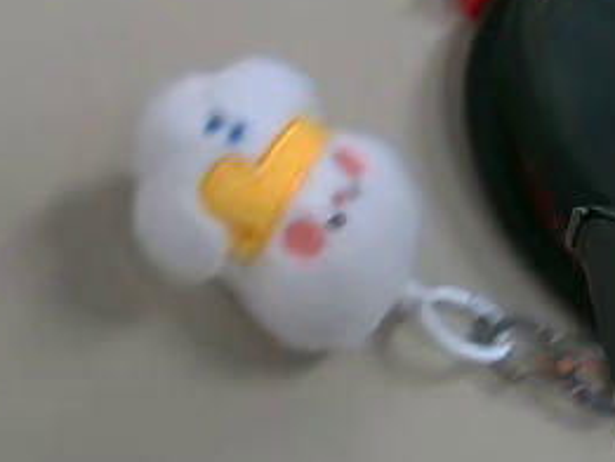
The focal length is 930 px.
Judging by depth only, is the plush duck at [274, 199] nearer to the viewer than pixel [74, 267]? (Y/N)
Y
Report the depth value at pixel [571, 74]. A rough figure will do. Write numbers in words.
twenty-three centimetres
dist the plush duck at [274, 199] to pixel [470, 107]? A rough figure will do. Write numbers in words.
seven centimetres
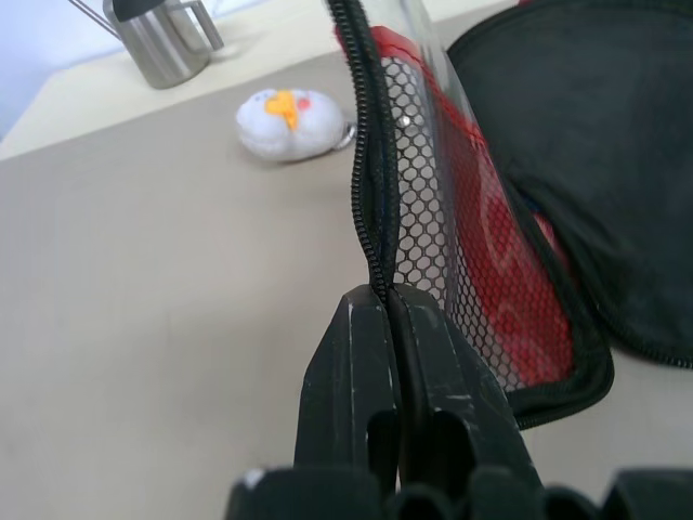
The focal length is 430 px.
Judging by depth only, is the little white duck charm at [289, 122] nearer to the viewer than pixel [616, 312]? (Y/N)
N
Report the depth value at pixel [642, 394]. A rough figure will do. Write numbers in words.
fifteen centimetres
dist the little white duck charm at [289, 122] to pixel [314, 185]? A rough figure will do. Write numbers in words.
five centimetres
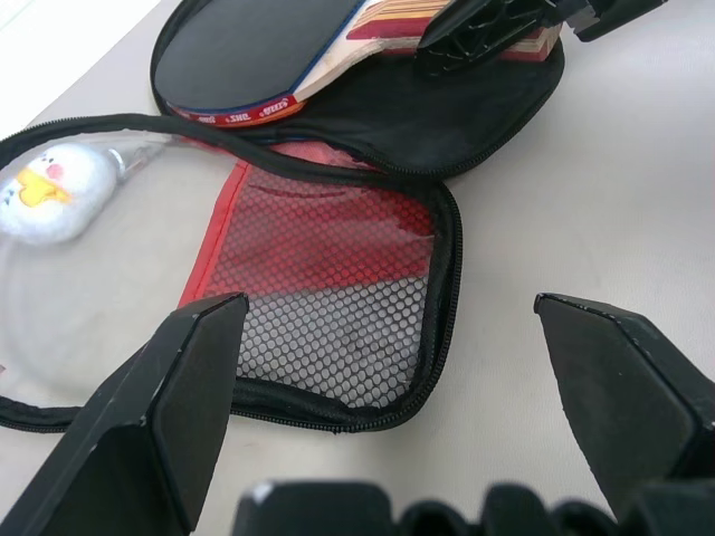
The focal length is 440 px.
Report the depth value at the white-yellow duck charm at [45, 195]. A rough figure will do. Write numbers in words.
twenty-five centimetres
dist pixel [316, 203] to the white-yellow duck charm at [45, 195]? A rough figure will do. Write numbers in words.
sixteen centimetres
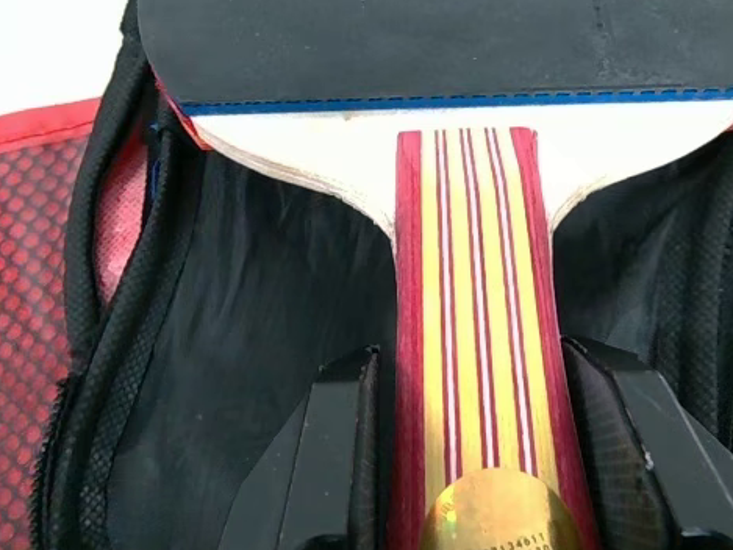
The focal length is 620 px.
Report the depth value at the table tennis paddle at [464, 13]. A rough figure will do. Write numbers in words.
twelve centimetres
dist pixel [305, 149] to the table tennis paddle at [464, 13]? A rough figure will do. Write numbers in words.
four centimetres
